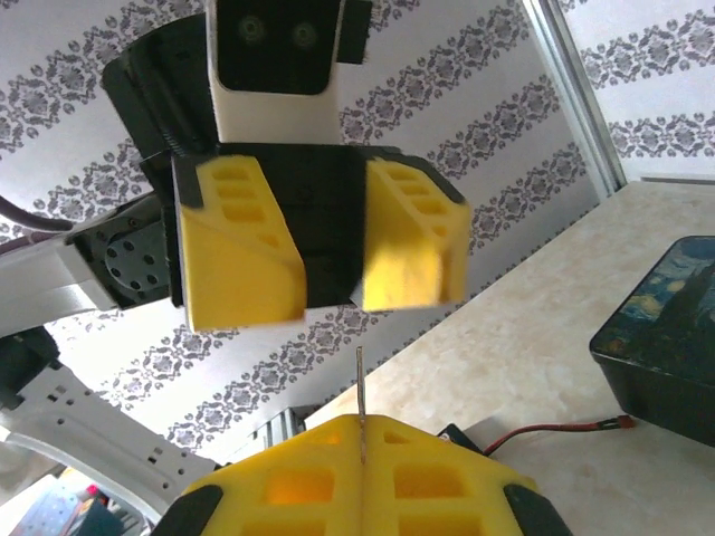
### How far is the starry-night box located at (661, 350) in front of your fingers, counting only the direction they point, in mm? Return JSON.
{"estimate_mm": 225}

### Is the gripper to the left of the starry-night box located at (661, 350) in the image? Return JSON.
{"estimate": true}

